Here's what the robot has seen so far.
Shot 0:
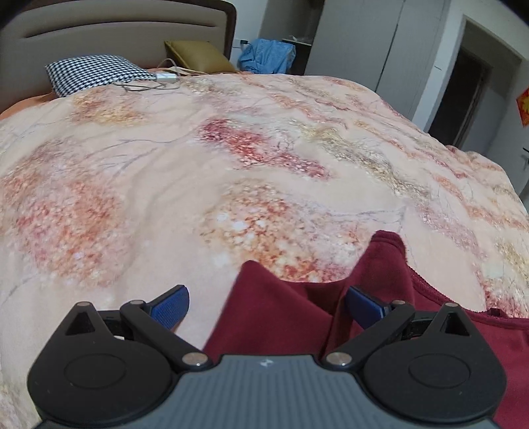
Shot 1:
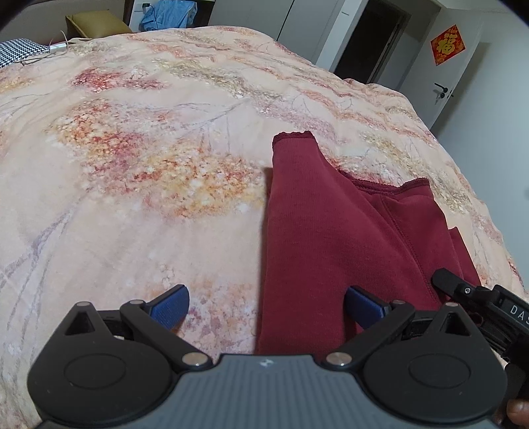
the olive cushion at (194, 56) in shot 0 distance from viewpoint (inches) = 44.9
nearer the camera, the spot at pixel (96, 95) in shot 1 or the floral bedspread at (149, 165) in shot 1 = floral bedspread at (149, 165) in shot 1
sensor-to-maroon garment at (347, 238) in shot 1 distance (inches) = 6.2
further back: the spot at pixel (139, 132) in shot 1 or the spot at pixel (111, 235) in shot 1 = spot at pixel (139, 132) in shot 1
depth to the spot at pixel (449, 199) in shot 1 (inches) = 17.7
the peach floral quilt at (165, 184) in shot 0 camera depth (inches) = 9.9
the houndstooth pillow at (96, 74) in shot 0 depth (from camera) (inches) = 22.8
